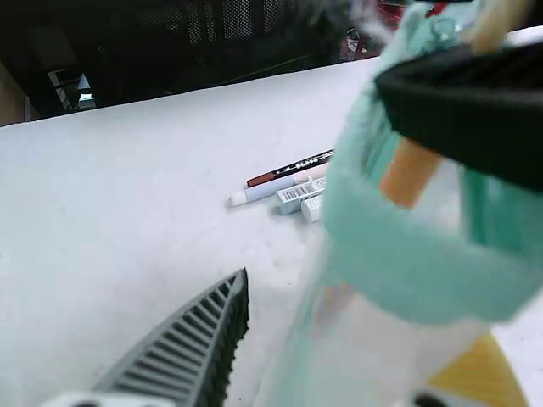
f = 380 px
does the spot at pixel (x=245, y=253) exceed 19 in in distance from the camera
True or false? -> false
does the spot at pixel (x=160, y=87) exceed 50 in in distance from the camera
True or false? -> false
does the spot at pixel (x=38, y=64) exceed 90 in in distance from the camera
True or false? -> false
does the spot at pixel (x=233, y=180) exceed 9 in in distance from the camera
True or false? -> true
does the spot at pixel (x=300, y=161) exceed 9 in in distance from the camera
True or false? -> true
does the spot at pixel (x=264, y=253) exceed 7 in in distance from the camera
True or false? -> true
